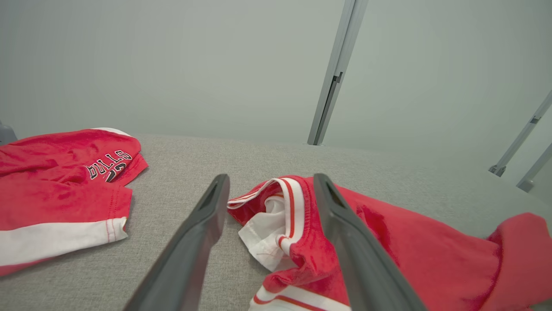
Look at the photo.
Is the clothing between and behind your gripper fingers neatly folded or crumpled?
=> Crumpled
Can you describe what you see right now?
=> Red and white clothes are lying on a grey surface in front of a pale wall, with my two dark gripper fingers in the foreground.
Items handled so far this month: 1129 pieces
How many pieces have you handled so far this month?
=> I have handled 1129 pieces so far this month.
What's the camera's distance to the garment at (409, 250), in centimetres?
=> roughly 21 cm
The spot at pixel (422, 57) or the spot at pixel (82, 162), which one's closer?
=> the spot at pixel (82, 162)
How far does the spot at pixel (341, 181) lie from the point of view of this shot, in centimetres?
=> roughly 35 cm
